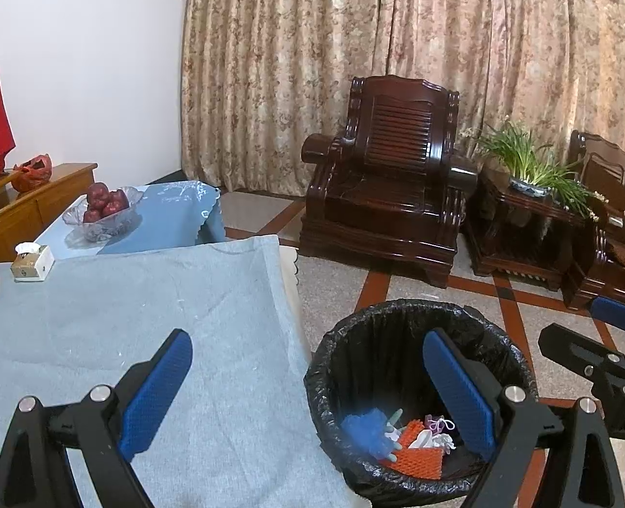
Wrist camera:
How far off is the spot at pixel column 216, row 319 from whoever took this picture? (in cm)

About 47.8 cm.

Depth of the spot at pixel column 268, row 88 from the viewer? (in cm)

About 205.1 cm.

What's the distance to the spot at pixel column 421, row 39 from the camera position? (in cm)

About 150.8 cm.

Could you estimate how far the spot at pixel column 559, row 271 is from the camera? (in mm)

About 1320 mm.

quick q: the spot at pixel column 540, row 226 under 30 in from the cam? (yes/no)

No.

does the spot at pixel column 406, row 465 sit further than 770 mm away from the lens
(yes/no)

No.

